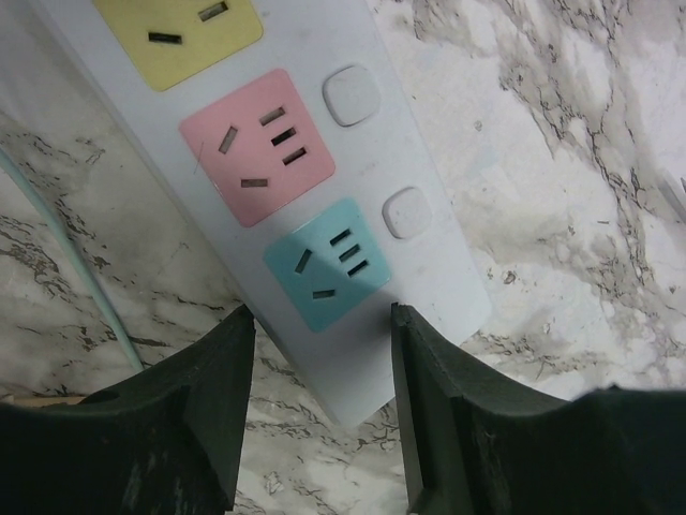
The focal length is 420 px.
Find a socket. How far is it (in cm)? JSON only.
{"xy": [255, 142], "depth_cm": 11.5}
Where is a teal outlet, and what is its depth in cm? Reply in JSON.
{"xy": [329, 263], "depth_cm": 13.2}
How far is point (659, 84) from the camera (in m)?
0.217
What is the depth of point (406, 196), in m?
0.136
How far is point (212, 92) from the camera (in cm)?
10.8
